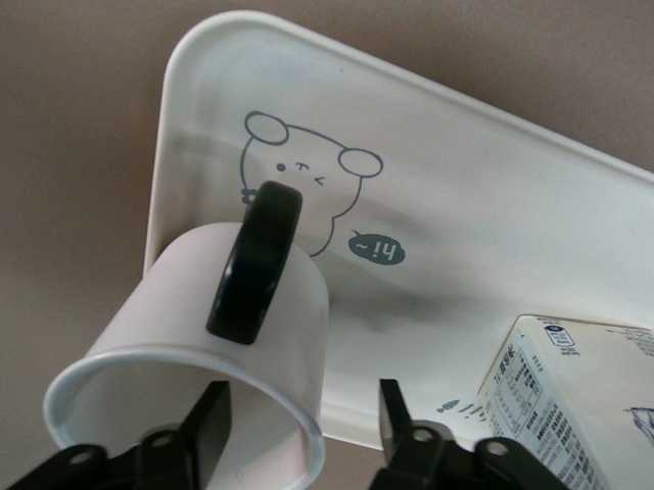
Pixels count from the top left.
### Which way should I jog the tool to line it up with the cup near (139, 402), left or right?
To center on the cup near (139, 402), the arm must translate left.

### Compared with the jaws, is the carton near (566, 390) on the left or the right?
To line up with the carton near (566, 390), the gripper must shift right.

